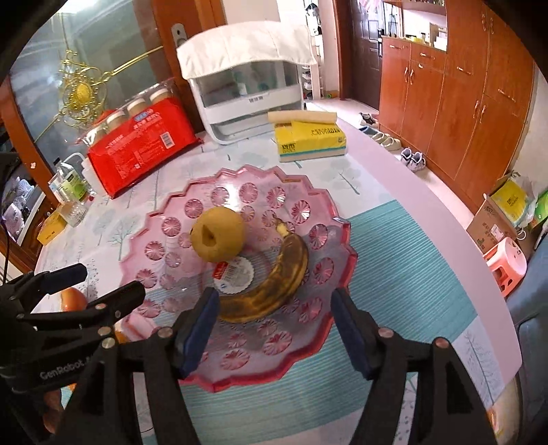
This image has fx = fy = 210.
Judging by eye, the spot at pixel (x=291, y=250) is 22 cm from the camera.
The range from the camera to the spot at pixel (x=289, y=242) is 23 cm.
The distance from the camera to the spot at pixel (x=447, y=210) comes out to 27 cm.
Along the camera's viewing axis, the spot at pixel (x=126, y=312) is 11 cm out.
